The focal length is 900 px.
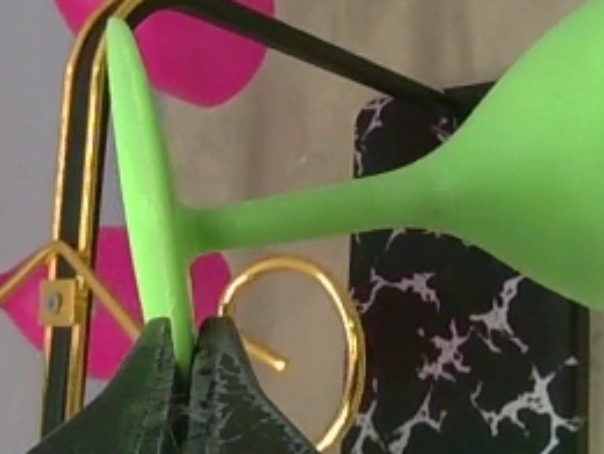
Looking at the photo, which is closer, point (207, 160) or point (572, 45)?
point (572, 45)

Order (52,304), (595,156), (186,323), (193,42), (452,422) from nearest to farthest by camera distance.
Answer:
(186,323) < (595,156) < (52,304) < (193,42) < (452,422)

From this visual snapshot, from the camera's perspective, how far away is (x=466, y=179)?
0.160m

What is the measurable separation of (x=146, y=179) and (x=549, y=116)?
7.2cm

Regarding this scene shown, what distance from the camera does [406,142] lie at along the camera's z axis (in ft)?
1.756

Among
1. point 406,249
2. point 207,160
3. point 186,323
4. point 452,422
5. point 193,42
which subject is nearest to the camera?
point 186,323

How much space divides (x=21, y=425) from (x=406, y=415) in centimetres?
29.1

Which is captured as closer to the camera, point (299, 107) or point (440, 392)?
point (440, 392)

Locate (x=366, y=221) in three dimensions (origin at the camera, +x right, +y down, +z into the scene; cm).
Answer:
(1.1, -0.1, 15.9)

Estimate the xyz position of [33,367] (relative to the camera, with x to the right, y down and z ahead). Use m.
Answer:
(-0.195, 0.101, 0.647)

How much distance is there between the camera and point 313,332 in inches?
22.98

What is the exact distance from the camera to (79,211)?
298 millimetres

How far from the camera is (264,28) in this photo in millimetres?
379

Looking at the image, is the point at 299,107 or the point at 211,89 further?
the point at 299,107

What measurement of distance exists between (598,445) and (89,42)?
12.65 inches

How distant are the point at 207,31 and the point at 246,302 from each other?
239 millimetres

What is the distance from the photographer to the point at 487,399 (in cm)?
48.3

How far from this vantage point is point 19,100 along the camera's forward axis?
2.093 feet

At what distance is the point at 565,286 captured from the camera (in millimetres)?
169

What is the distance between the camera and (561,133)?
155 millimetres

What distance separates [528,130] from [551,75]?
0.49 inches

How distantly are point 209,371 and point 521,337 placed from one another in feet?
1.258

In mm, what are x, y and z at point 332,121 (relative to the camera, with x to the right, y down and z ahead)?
(19, -70, 597)
